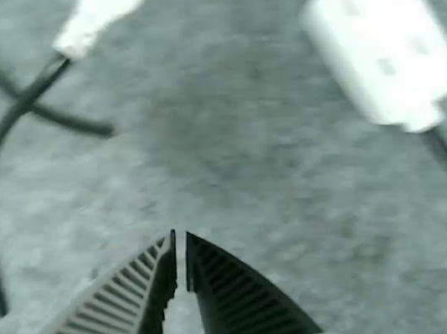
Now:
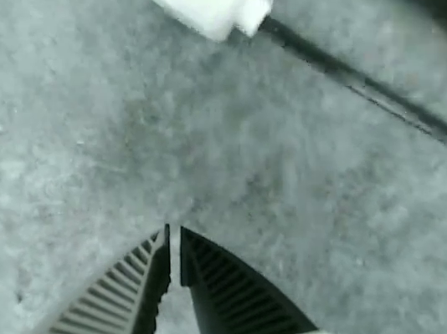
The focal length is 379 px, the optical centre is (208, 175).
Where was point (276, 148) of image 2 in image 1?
[383, 228]
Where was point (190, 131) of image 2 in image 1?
[318, 186]
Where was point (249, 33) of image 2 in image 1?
[409, 130]
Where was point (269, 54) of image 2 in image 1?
[414, 152]
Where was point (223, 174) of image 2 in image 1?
[329, 232]
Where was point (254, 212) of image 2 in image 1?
[341, 272]
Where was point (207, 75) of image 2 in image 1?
[355, 147]
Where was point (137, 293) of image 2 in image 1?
on the gripper
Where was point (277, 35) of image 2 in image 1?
[427, 140]
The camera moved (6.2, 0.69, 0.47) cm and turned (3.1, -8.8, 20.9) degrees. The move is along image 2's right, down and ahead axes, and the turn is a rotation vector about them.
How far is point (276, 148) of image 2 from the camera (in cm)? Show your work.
Same point in image 1: (383, 228)
Lens distortion: small
Corrected for the turn = (383, 228) rotated by (-3.1, 8.8, -20.9) degrees = (472, 171)
Shift in x = 472 - 276 = 196 px
Pixels from centre = 472 - 208 = 264 px
Depth = (focal length × move right - pixels from centre × move ahead) / shift = (379 × 6.2 - 264 × 0.47) / 196 = (2349.8 - 124.08) / 196 = 2225.72 / 196 = 11.4 cm
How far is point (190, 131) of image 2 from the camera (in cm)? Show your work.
Same point in image 1: (318, 186)
Lens distortion: small
Corrected for the turn = (318, 186) rotated by (-3.1, 8.8, -20.9) degrees = (384, 154)
Shift in x = 384 - 190 = 194 px
Pixels from centre = 384 - 208 = 176 px
Depth = (focal length × move right - pixels from centre × move ahead) / shift = (379 × 6.2 - 176 × 0.47) / 194 = (2349.8 - 82.72) / 194 = 2267.08 / 194 = 11.7 cm
